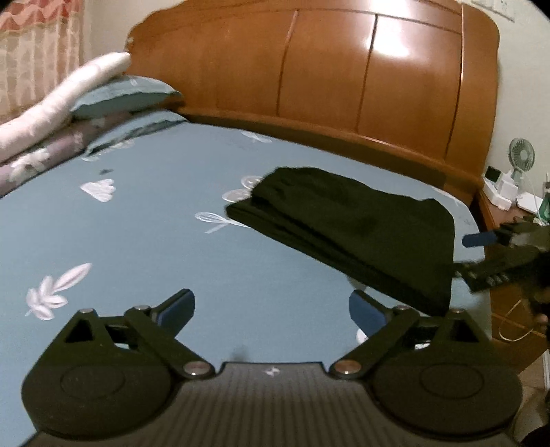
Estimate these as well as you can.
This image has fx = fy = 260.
<question>What's the distance from my viewpoint to the spot at pixel <294, 185>? I need it in centimeters. Say it as you would aloud.</question>
<answer>forty-two centimetres</answer>
<question>Find which of the spot at pixel <376, 283> and the spot at pixel <231, 209> lies farther from the camera.</question>
<answer>the spot at pixel <231, 209></answer>
<question>Compare the depth of the spot at pixel <405, 71> and the spot at pixel <173, 360>; which is closer to the camera?</question>
<answer>the spot at pixel <173, 360></answer>
<question>Work out how far the spot at pixel <405, 71> is from the spot at pixel <359, 59>. I need it in centimeters. Say it as you would aloud.</question>
<answer>thirteen centimetres</answer>
<question>In three-dimensional space, how far apart are the spot at pixel <411, 227> and the spot at pixel <231, 209>? I need it in centimeters. Say it as you would aloud.</question>
<answer>twenty-nine centimetres</answer>
